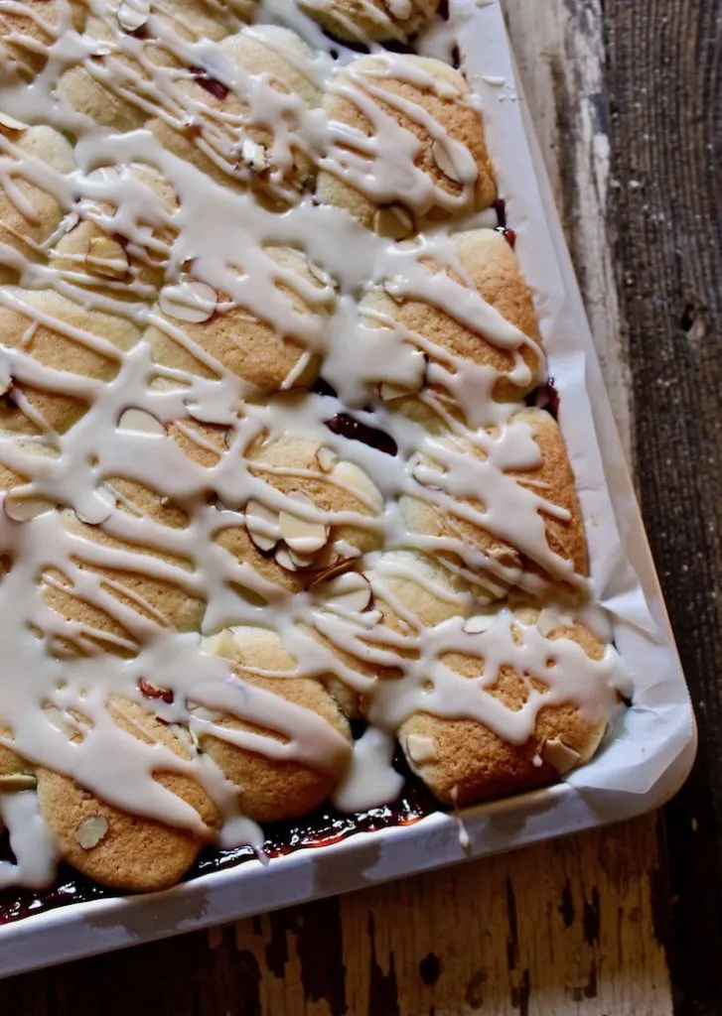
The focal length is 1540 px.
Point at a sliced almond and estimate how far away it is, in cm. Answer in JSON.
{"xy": [302, 528], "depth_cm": 39.9}
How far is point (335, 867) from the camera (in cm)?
39.5
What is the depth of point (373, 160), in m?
0.41
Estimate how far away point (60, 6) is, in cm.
41.9
